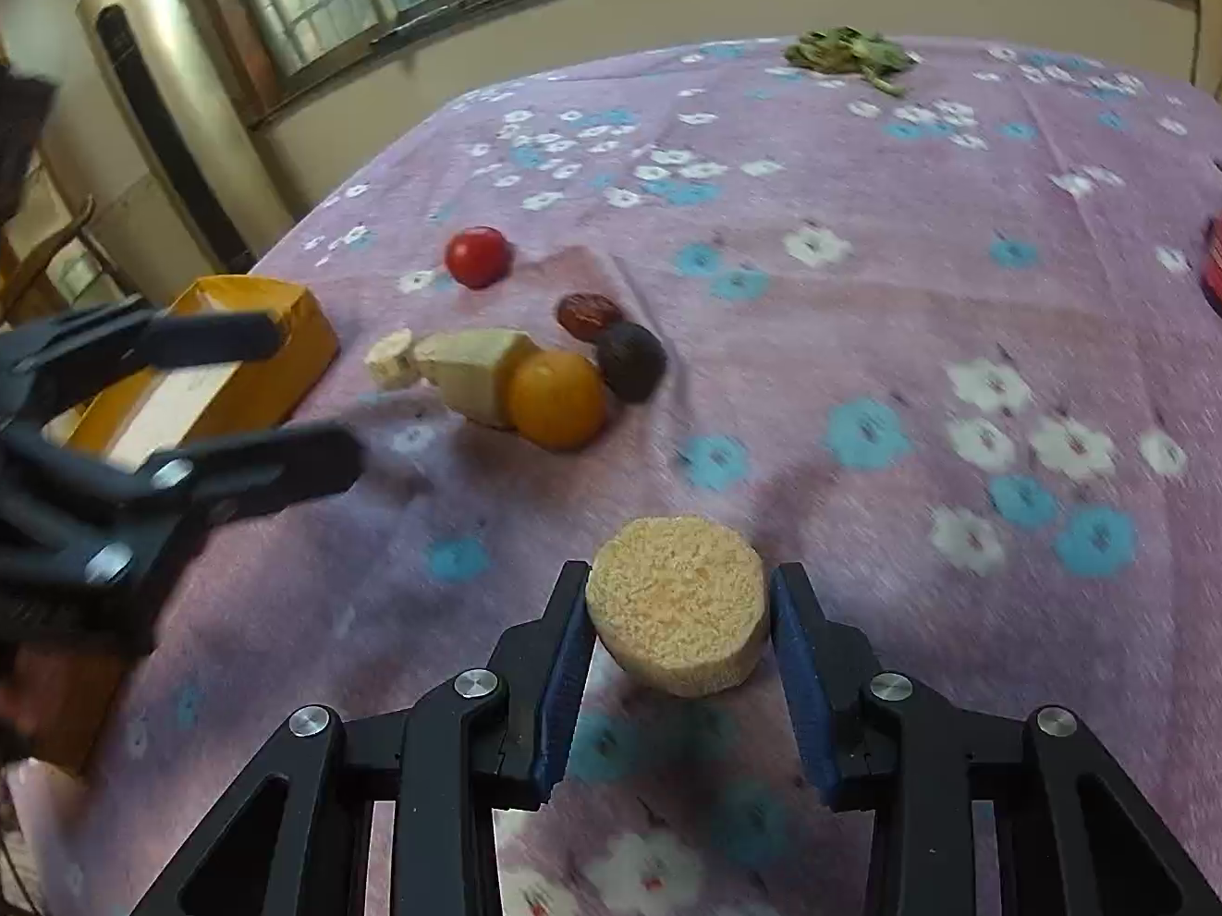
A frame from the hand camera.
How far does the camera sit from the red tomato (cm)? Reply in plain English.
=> I'd say 25.6 cm.
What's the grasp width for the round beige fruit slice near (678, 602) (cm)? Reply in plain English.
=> 3.5 cm wide.
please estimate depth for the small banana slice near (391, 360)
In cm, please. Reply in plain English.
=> It's 22.5 cm away.
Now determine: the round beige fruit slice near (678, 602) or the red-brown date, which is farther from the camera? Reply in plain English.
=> The red-brown date sits farther back.
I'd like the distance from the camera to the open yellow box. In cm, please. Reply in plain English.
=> 15.6 cm from the camera.
